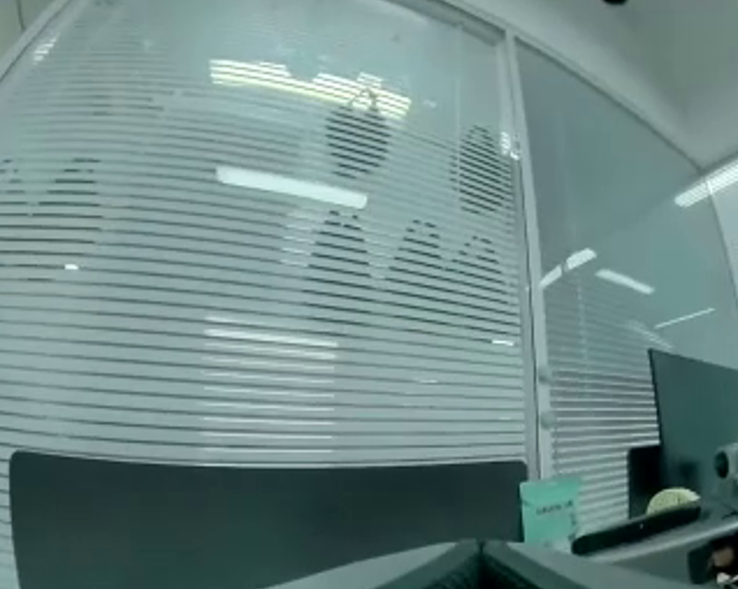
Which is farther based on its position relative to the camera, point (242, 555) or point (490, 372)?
point (490, 372)

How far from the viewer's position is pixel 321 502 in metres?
0.431

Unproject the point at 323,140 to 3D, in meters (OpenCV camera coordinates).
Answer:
(-0.102, -0.323, 0.756)

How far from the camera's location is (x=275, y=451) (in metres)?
0.509

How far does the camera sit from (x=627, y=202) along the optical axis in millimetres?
965

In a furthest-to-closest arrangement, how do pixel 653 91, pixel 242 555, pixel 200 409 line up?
1. pixel 653 91
2. pixel 200 409
3. pixel 242 555

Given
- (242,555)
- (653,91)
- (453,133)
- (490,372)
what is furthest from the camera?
(653,91)

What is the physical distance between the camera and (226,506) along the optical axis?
407 millimetres

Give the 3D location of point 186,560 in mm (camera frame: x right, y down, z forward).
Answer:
(-260, 320, 370)

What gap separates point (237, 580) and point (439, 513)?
0.999 ft

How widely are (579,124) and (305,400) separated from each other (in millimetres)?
1196

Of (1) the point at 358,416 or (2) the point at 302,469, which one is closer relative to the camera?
(2) the point at 302,469

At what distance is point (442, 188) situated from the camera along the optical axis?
2.564 ft

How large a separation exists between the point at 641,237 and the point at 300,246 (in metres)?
1.023

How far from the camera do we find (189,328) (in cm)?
55.5

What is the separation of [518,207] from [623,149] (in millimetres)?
716

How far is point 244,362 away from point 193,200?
12.11 inches

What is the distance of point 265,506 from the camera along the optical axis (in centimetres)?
41.6

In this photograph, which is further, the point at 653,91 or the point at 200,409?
the point at 653,91

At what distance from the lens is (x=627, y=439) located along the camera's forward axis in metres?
0.639

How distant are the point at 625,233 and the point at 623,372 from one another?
0.465 m

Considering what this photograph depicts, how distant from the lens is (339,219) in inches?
27.28

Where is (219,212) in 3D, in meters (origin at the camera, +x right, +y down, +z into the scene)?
(-0.265, -0.149, 0.642)
